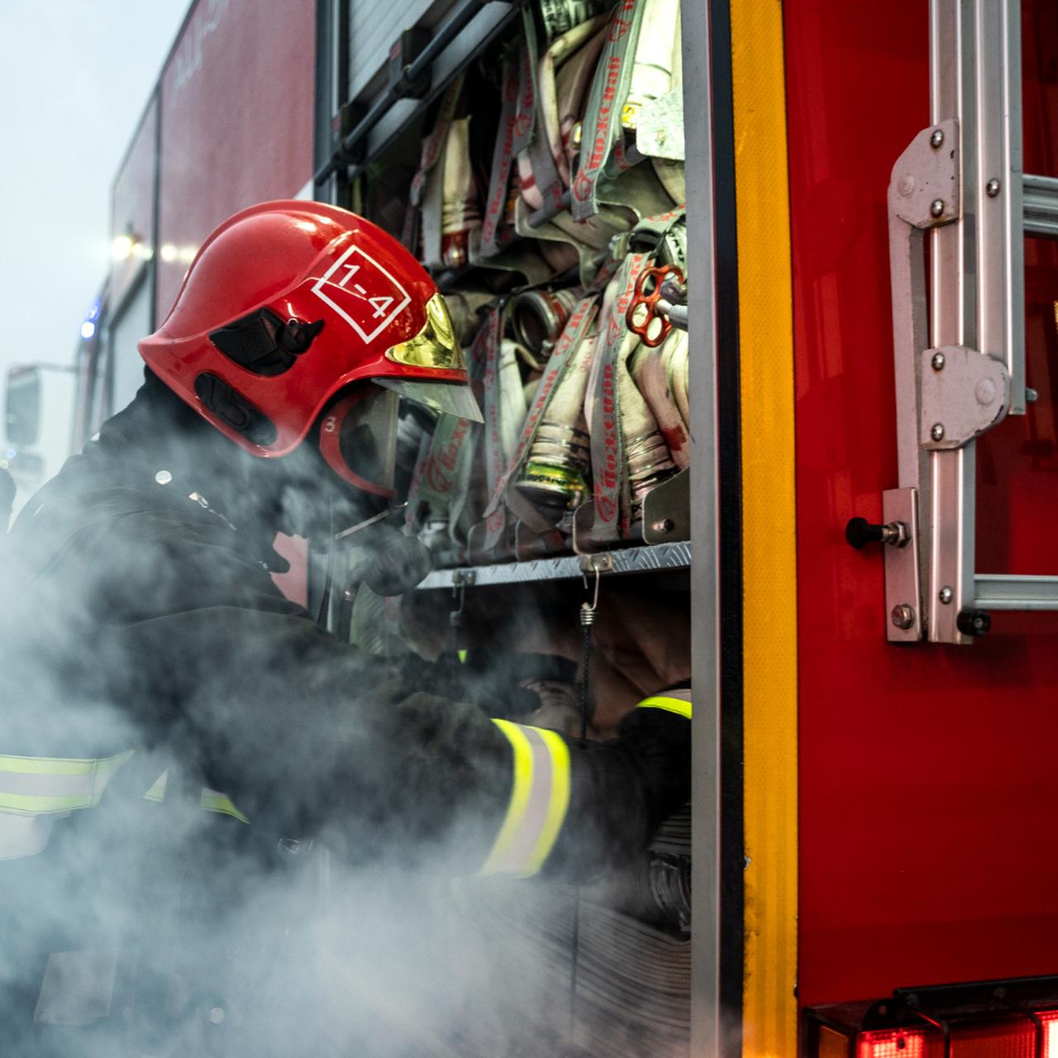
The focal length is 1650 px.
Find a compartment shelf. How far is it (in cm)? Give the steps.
Pixel: (562, 567)
Opposite edges: (416, 588), (688, 555)
Span in pixels = √((688 − 416)² + (588 − 555)²) = 274 px
Real span ≈ 30.5 cm
Distance from the camera = focal length × real span ÷ span in pixels = 1650 × 30.5 ÷ 274 = 183.7 cm
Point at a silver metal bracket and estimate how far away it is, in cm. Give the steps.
Pixel: (903, 569)
Opposite edges: (900, 489), (905, 642)
Span in pixels = √((905 − 900)² + (642 − 489)²) = 153 px
Real span ≈ 12.1 cm
Distance from the camera = focal length × real span ÷ span in pixels = 1650 × 12.1 ÷ 153 = 130.5 cm
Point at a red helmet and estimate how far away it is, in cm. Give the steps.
Pixel: (310, 337)
Opposite edges: (177, 297), (469, 388)
Span in pixels = √((469 − 177)² + (388 − 297)²) = 306 px
Real span ≈ 32.4 cm
Distance from the camera = focal length × real span ÷ span in pixels = 1650 × 32.4 ÷ 306 = 174.7 cm
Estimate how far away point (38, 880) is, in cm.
155.2
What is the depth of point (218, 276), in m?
1.755
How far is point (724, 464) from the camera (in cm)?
129.9
